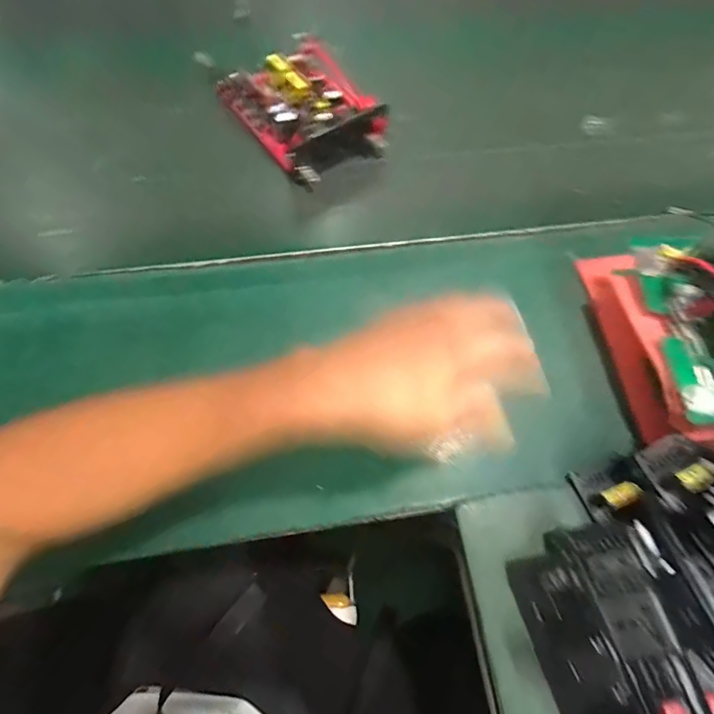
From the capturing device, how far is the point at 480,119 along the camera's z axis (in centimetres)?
79.4

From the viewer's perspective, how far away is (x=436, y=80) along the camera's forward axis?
2.493 ft

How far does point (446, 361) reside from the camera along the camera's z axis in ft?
0.774

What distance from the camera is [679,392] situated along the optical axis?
33.9 cm

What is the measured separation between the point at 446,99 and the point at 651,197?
1.463 ft

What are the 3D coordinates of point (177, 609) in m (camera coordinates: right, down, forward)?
(-0.210, 0.296, 0.458)

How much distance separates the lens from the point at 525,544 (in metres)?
0.345

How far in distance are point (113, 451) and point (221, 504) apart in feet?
0.505

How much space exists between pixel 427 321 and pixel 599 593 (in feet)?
0.854

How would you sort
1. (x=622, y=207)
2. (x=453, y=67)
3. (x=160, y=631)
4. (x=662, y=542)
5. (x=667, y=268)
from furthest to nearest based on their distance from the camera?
(x=453, y=67)
(x=622, y=207)
(x=160, y=631)
(x=667, y=268)
(x=662, y=542)

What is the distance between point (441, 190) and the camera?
0.604 m

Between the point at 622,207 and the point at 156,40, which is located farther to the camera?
the point at 156,40

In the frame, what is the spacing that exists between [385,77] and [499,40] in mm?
231

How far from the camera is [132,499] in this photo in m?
0.237

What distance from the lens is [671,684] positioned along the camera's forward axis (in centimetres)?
28.0

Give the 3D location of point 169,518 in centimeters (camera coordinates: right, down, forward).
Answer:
(-16.0, 13.8, 33.6)

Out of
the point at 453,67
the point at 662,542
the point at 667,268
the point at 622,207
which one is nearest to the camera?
the point at 662,542

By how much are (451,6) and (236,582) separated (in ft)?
3.276

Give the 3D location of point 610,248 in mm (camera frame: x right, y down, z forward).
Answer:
(289, -124, 446)

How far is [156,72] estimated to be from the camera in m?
0.828

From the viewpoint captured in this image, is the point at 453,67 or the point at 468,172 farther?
the point at 453,67

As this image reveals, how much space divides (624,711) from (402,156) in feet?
2.827

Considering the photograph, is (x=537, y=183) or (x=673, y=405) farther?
(x=537, y=183)
